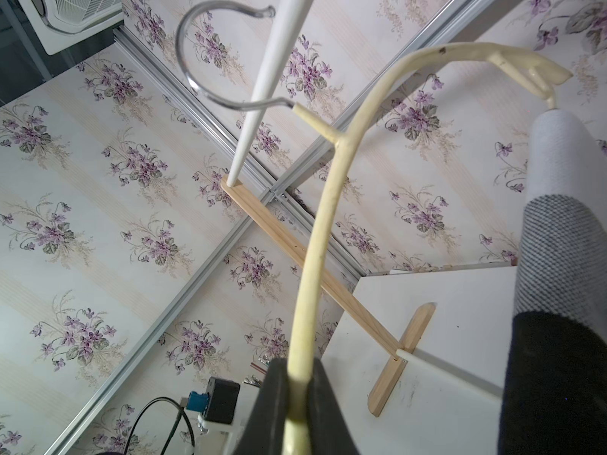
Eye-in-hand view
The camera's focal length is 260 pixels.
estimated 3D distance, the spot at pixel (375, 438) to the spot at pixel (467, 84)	54.4 centimetres
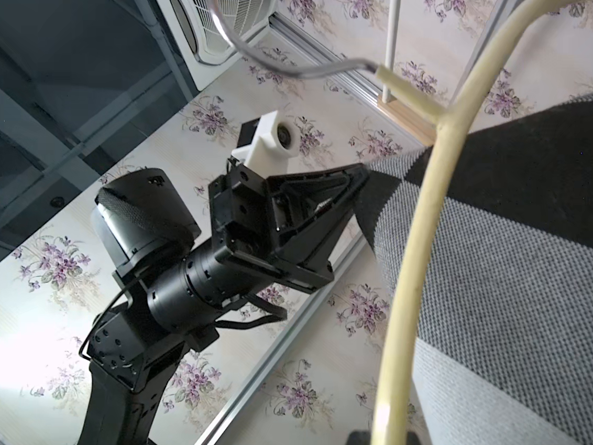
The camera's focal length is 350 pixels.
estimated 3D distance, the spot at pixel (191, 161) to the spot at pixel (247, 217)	71.5 centimetres
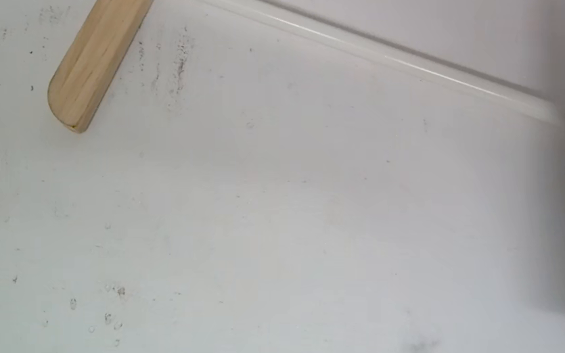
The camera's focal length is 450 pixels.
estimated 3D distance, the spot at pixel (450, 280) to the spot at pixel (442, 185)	5.8 centimetres
